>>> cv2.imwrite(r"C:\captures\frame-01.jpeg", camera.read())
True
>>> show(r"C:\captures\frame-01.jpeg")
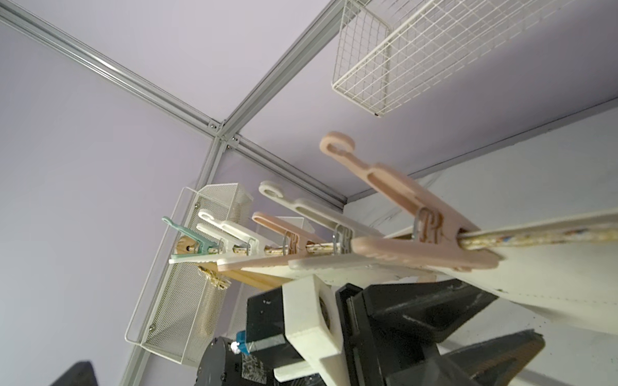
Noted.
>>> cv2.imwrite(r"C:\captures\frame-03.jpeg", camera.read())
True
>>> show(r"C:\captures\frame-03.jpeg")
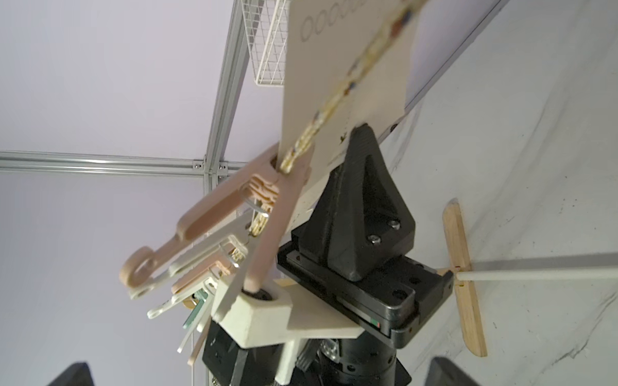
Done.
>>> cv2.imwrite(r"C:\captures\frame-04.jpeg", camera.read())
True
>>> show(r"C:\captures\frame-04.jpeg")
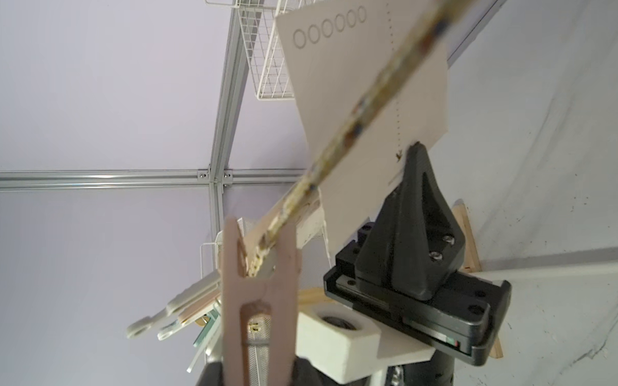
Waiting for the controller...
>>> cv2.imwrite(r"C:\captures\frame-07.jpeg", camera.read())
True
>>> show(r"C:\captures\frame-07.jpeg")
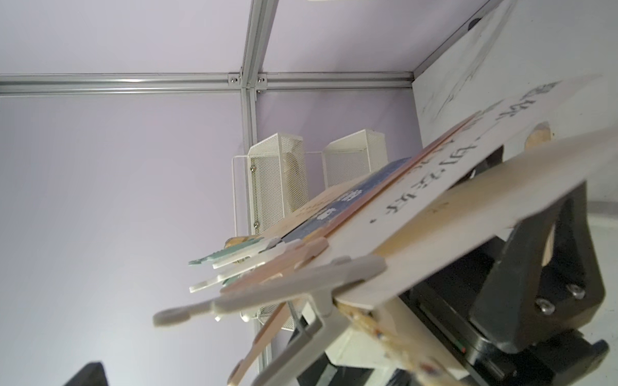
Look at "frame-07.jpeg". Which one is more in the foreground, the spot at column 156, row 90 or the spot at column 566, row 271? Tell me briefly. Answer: The nearer one is the spot at column 566, row 271.
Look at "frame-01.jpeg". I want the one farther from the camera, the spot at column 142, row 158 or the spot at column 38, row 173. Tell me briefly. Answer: Probably the spot at column 142, row 158.
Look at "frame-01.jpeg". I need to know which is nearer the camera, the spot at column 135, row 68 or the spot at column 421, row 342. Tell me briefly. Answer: Going with the spot at column 421, row 342.
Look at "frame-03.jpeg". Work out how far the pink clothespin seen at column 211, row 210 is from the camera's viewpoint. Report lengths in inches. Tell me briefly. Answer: I'd say 4.9 inches.
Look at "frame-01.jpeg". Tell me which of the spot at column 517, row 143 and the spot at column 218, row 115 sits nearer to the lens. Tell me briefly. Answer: Should be the spot at column 517, row 143.
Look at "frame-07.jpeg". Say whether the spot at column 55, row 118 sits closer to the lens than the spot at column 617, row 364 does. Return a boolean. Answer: False
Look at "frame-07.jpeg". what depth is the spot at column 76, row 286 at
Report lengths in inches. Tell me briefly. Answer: The spot at column 76, row 286 sits about 25.2 inches away.
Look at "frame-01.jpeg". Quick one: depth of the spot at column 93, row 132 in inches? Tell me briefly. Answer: 27.2 inches.
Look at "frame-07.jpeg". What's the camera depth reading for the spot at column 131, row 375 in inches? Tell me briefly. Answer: Roughly 25.4 inches from the viewpoint.
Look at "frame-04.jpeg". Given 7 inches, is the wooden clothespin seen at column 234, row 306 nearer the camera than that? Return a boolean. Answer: True
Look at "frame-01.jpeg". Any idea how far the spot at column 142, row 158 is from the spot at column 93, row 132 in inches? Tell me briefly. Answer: They're about 4.6 inches apart.
